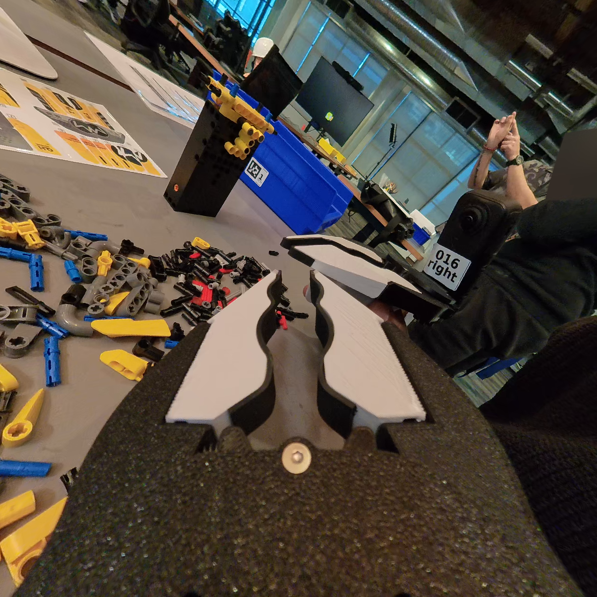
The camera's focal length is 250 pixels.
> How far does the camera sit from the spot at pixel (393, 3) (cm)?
Looks like 404.9 cm.
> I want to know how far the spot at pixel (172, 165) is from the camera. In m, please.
Estimated at 0.325 m.
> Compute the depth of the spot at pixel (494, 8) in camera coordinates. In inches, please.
Maybe 126.7 in.
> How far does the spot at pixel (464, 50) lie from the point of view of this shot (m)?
Maybe 3.603 m.
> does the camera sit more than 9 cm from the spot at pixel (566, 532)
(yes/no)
Yes.
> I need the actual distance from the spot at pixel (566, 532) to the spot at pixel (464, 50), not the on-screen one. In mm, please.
About 5540 mm.
